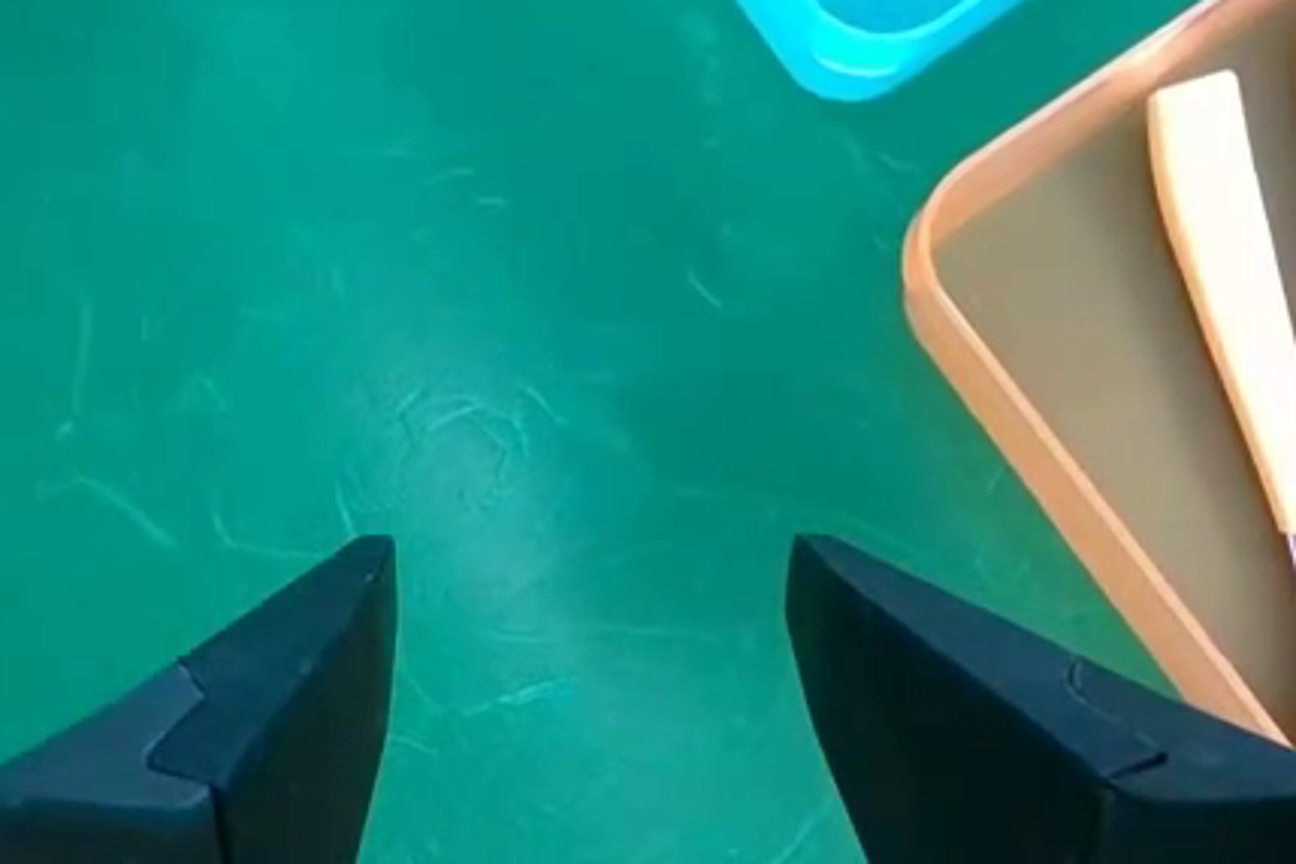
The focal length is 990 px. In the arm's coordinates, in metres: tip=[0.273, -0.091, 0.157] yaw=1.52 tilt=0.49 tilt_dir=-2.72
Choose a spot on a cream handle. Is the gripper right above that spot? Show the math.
Cream handle: at (1209, 209)
Spot straight below the gripper: (707, 538)
Offset right in the picture: about 0.121 m
Offset up in the picture: about 0.081 m
Picture right, in the arm's axes = (cos(yaw), sin(yaw)) = (cos(1.52), sin(1.52)) = (0.051, 0.999)
Picture up, in the arm's axes = (-sin(yaw), cos(yaw)) = (-0.999, 0.051)
Move = offset right * picture right + offset up * picture up = 0.121 * (0.051, 0.999) + 0.081 * (-0.999, 0.051) = (-0.075, 0.125) m
Goal = tip + move = (0.273, -0.091) + (-0.075, 0.125) = (0.198, 0.034) m
Length of the move = sqrt((-0.075)^2 + 0.125^2) = 0.146 m
Lined up (within 0.02 m)? 0.146 >= 0.02, so no
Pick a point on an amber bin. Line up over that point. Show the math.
Amber bin: at (1055, 324)
Spot straight below the gripper: (707, 538)
Offset right in the picture: about 0.088 m
Offset up in the picture: about 0.056 m
Picture right, in the arm's axes = (cos(yaw), sin(yaw)) = (cos(1.52), sin(1.52)) = (0.051, 0.999)
Picture up, in the arm's axes = (-sin(yaw), cos(yaw)) = (-0.999, 0.051)
Move = offset right * picture right + offset up * picture up = 0.088 * (0.051, 0.999) + 0.056 * (-0.999, 0.051) = (-0.051, 0.091) m
Goal = tip + move = (0.273, -0.091) + (-0.051, 0.091) = (0.222, 0.000) m
Length of the move = sqrt((-0.051)^2 + 0.091^2) = 0.104 m
Lined up to begin with (within 0.02 m)? 0.104 >= 0.02, so no
